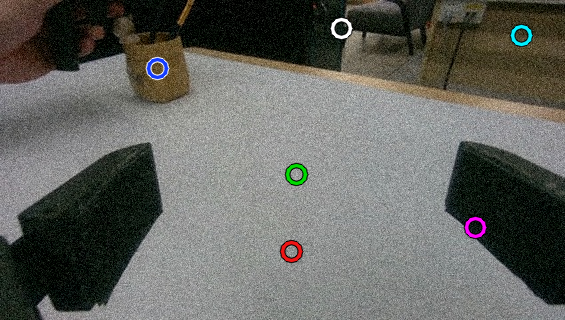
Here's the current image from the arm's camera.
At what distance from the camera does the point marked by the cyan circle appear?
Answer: Looks like 115.9 cm.
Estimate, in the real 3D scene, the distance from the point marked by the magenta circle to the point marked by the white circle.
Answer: About 218.2 cm.
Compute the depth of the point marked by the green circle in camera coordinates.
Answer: Approximately 25.4 cm.
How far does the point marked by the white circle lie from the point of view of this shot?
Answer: 201.3 cm or so.
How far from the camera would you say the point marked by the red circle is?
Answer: Around 18.6 cm.
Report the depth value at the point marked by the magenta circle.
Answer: Depth: 8.0 cm.
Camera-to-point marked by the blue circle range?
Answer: Maybe 36.5 cm.
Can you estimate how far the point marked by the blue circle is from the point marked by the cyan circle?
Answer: Around 143.1 cm.
